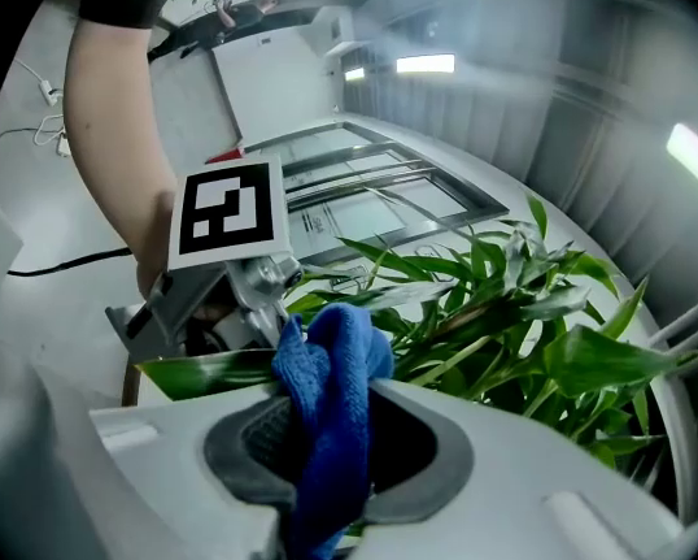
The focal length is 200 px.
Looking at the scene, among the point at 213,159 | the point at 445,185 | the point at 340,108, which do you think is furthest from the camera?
the point at 340,108

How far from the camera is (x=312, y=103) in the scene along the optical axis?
385.3 centimetres

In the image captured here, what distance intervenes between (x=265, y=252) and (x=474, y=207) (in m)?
1.630

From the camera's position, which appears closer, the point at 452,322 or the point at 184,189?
the point at 184,189

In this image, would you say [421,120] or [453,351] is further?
[421,120]

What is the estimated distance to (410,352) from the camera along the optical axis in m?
0.211

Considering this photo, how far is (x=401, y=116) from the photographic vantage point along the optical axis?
2780 mm

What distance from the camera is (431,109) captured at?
2.132 meters

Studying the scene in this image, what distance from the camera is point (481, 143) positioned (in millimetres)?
1702

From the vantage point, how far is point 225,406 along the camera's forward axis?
0.060 meters

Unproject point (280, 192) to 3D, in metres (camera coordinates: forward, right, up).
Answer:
(0.100, -0.038, 0.049)

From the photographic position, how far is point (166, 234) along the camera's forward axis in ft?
0.334

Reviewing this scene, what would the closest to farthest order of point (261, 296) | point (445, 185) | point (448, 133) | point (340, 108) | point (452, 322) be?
point (261, 296) < point (452, 322) < point (445, 185) < point (448, 133) < point (340, 108)

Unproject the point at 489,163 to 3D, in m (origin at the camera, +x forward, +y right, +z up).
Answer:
(1.724, 1.576, 1.306)

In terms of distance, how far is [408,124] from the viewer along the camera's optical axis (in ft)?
8.963

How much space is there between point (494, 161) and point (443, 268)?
226.2cm

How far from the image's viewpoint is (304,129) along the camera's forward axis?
3570mm

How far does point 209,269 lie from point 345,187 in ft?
5.502

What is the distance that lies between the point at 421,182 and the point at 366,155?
952mm

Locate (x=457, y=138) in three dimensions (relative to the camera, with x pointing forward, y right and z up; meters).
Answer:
(1.985, 1.380, 1.796)

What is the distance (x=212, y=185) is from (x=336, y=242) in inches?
44.43

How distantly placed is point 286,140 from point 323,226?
3529 mm
